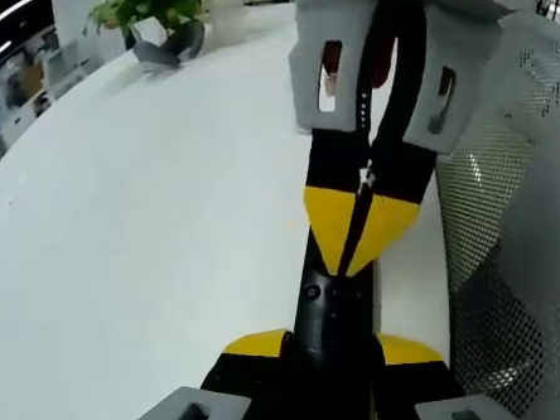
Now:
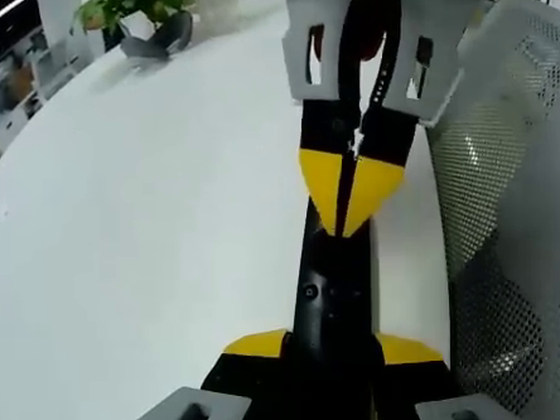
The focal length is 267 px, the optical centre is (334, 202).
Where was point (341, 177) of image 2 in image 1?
moved
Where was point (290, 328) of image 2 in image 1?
[291, 328]
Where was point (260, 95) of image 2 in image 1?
[269, 105]
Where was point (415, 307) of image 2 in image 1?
[415, 312]
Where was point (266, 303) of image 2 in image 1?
[269, 303]
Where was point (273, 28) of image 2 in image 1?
[281, 42]
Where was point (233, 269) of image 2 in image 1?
[238, 269]
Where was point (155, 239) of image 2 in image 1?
[161, 237]
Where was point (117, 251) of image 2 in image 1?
[122, 248]
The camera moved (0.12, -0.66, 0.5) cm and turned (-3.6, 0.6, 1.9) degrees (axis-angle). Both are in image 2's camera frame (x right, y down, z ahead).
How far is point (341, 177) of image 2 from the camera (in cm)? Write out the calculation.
Match in image 1: it moved, so can't triangulate
Depth ≈ 12.7 cm
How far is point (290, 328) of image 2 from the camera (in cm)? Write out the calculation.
Match in image 1: (291, 328)
Lens distortion: too large to triangulate
Depth ≈ 12.7 cm
